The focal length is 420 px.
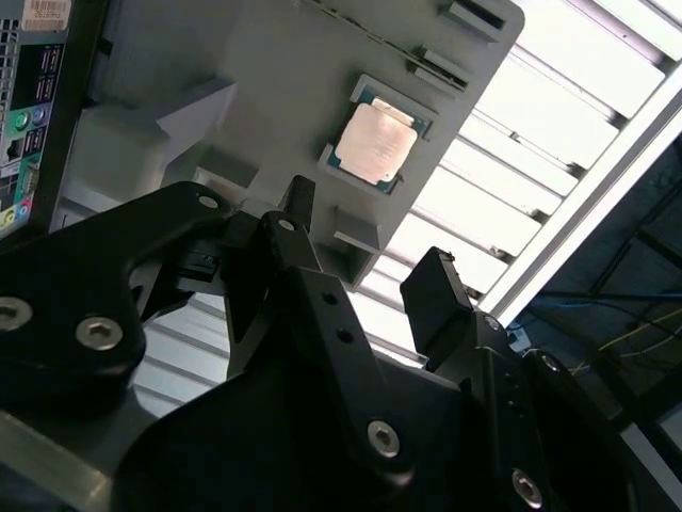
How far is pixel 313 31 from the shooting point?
251 mm

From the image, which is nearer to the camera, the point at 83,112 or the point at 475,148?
the point at 83,112

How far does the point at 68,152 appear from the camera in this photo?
27.6 cm

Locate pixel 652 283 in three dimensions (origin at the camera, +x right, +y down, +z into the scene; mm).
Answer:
(950, 89, 1264)

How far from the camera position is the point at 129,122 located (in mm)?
147

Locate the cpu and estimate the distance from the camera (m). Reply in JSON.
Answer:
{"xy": [375, 144], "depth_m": 0.268}

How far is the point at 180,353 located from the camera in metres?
0.38

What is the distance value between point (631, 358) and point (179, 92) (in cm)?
165.9

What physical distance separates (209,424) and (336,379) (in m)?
0.02

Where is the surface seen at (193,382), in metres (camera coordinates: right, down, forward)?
(-0.137, 0.120, 0.394)

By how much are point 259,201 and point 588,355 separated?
1.46 metres

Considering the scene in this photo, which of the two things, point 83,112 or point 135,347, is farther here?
point 83,112

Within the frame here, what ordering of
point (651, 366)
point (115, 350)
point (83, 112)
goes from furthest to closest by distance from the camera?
point (651, 366), point (83, 112), point (115, 350)

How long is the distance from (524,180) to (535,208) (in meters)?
0.03

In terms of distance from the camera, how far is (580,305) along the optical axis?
1.29 m

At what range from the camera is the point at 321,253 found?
1.019 ft

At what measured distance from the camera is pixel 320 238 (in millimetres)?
316

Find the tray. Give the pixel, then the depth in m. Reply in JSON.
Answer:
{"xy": [268, 75], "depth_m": 0.263}

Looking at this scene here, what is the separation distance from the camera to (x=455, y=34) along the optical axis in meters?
0.25
